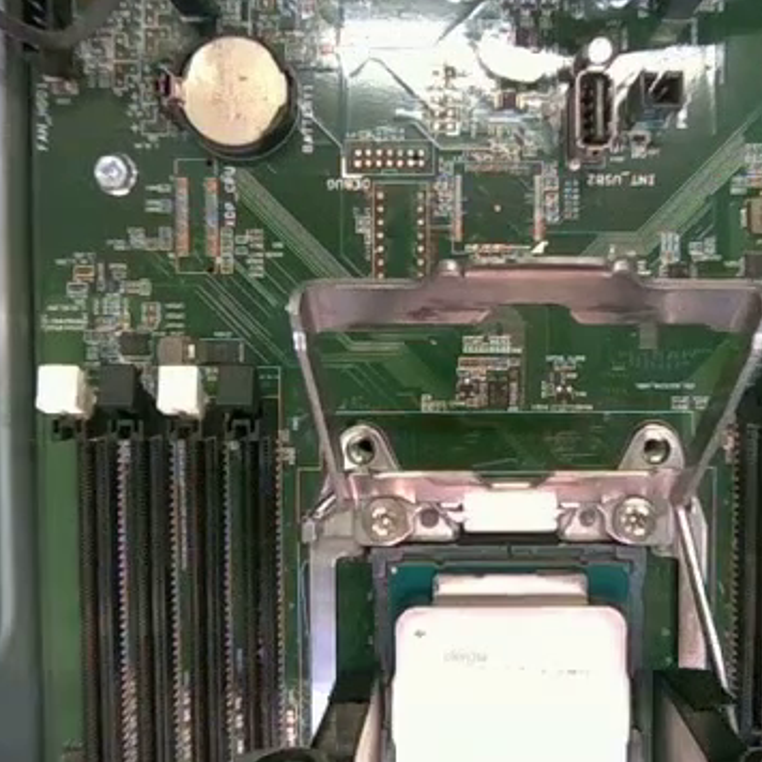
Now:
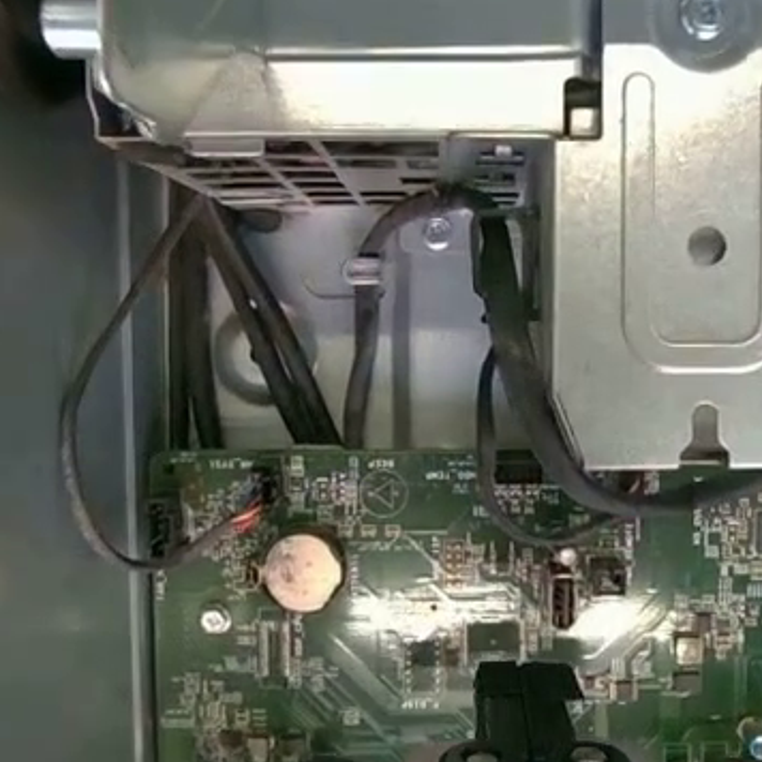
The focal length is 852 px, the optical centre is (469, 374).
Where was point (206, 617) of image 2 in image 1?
[103, 166]
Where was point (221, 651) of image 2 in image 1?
[124, 221]
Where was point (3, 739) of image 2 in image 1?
out of view
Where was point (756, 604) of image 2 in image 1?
out of view
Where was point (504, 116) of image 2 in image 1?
out of view
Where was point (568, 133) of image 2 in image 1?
out of view
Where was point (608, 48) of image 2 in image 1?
out of view
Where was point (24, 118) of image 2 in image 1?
out of view
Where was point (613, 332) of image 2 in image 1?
out of view
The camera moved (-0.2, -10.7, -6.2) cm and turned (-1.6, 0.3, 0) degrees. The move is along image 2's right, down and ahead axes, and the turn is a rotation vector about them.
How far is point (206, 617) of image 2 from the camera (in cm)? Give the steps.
Match in image 1: (103, 166)
Lens distortion: small
Without the rotation = (103, 166) rotated by (1.6, -0.3, 0) degrees = (95, 140)
Disparity in y = 140 - 617 = -477 px
Pixels from centre = 140 - 374 = -234 px
Depth = (focal length · move down - pixels from centre · move ahead) / disparity = (852 · (-10.7) - (-234) · (-6.2)) / (-477) = (-9116.4 - 1450.8) / (-477) = -10567.2 / (-477) = 22.2 cm
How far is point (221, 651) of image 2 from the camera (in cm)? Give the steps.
Match in image 1: (124, 221)
Lens distortion: small
Without the rotation = (124, 221) rotated by (1.6, -0.3, 0) degrees = (117, 196)
Disparity in y = 196 - 651 = -455 px
Pixels from centre = 196 - 374 = -178 px
Depth = (focal length · move down - pixels from centre · move ahead) / disparity = (852 · (-10.7) - (-178) · (-6.2)) / (-455) = (-9116.4 - 1103.6) / (-455) = -10220 / (-455) = 22.5 cm
